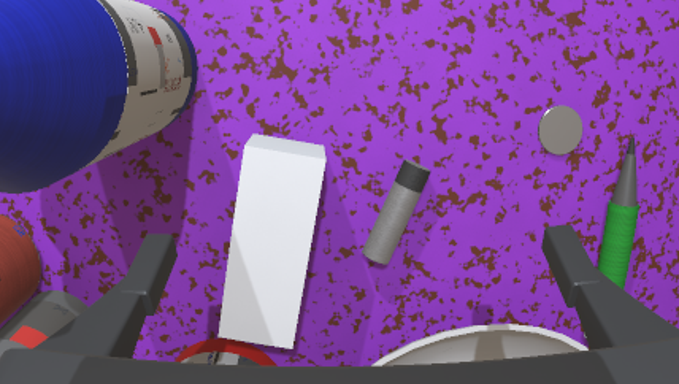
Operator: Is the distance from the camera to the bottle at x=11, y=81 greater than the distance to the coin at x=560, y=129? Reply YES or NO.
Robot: NO.
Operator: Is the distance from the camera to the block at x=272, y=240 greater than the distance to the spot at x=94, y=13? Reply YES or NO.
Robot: YES.
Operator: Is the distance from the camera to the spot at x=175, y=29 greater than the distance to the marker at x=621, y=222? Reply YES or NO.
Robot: NO.
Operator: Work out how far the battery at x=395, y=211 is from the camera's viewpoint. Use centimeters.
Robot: It's about 26.7 centimeters away.
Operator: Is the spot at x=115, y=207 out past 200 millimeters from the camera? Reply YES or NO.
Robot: YES.
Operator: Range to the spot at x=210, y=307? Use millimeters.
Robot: The depth is 288 millimeters.
